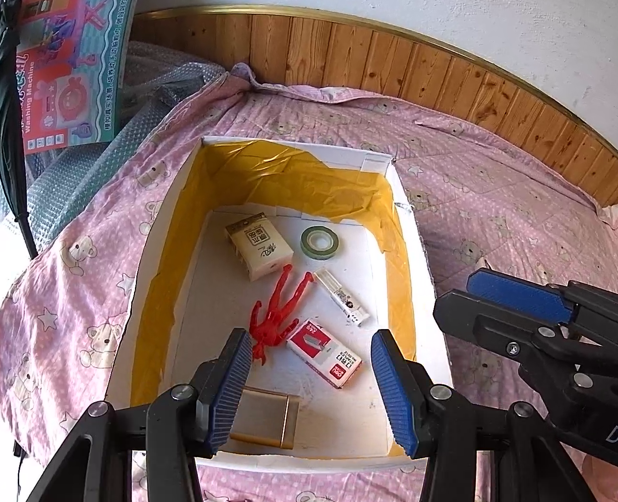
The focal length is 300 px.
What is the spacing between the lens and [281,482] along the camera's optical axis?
8.17 inches

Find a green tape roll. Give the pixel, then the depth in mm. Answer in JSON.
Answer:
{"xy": [321, 243], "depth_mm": 377}

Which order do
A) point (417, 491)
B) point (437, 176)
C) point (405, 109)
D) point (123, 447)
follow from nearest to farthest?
point (123, 447) → point (417, 491) → point (437, 176) → point (405, 109)

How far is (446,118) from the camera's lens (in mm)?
614

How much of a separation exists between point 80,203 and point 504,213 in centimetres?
75.9

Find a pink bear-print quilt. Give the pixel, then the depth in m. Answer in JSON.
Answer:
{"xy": [503, 202], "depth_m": 0.521}

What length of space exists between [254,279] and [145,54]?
0.588m

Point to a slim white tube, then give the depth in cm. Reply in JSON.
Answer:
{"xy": [342, 303], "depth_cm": 32.7}

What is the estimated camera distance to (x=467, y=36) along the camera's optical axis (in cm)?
45.8

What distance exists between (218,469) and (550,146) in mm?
975

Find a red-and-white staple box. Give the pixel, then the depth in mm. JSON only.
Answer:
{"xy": [324, 360], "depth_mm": 276}

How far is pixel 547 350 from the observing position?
6.9 cm

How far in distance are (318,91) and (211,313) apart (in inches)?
21.98

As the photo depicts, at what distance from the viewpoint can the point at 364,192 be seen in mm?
367

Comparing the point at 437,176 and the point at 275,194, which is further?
the point at 437,176

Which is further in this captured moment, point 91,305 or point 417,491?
point 91,305

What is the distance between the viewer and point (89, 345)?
0.252 m

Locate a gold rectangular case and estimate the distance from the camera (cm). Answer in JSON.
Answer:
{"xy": [265, 421], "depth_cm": 20.6}

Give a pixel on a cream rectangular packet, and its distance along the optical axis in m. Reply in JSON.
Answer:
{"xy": [258, 248], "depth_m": 0.337}

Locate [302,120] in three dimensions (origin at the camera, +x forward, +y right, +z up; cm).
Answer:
(56.0, -1.3, 26.5)

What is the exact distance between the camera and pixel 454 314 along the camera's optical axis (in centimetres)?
10.8

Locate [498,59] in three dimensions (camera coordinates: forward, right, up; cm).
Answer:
(47.2, 44.0, 45.2)

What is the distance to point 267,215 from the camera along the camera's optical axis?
0.391m
